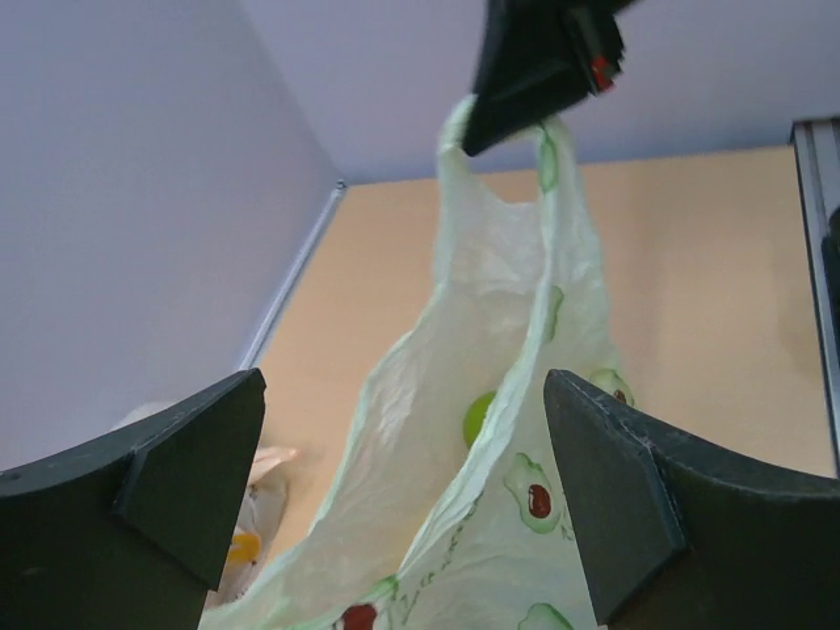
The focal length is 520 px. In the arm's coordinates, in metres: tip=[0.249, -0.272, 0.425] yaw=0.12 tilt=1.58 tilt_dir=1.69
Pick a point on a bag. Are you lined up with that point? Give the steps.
Bag: pixel (436, 532)
Going straight down, the gripper lands at: (600, 617)
Offset right in the picture ≈ -0.052 m
Offset up in the picture ≈ 0.007 m
Picture right, in the arm's axes = (cos(yaw), sin(yaw)) = (cos(0.12), sin(0.12)) = (0.993, 0.120)
Picture up, in the arm's axes = (-sin(yaw), cos(yaw)) = (-0.120, 0.993)
Move = offset right · picture right + offset up · picture up = -0.052 · (0.993, 0.120) + 0.007 · (-0.120, 0.993) = (-0.052, 0.001) m
Target = tip + move = (0.249, -0.272) + (-0.052, 0.001) = (0.197, -0.271) m
Length of the move = √((-0.052)² + 0.001²) = 0.052 m
Lined up (within 0.02 m)? 0.052 ≥ 0.02, so no
